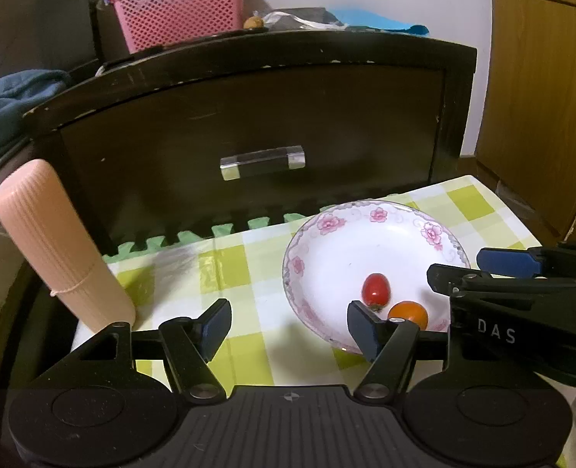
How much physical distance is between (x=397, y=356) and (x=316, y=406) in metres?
0.03

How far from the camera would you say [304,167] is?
1.078 feet

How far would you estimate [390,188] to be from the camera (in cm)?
36.8

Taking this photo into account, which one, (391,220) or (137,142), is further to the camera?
(391,220)

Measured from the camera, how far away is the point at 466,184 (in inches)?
14.18

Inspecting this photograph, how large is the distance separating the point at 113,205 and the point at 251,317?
0.22m

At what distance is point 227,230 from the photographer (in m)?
0.35

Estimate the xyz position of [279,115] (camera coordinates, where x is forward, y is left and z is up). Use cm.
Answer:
(28.3, 0.9, 12.4)

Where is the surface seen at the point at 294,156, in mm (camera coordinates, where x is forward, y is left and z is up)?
(298, -7, 82)

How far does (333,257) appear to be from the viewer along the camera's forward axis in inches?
11.76

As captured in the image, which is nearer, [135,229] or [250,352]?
[250,352]

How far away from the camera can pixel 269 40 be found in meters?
0.23

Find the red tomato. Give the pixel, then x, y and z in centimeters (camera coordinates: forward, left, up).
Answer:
[375,289], at (24.3, -7.8, -4.9)

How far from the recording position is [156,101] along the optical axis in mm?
246

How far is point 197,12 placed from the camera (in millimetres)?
358

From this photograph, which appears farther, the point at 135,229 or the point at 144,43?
the point at 144,43

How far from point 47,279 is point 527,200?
99.3 cm

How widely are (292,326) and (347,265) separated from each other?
85 millimetres
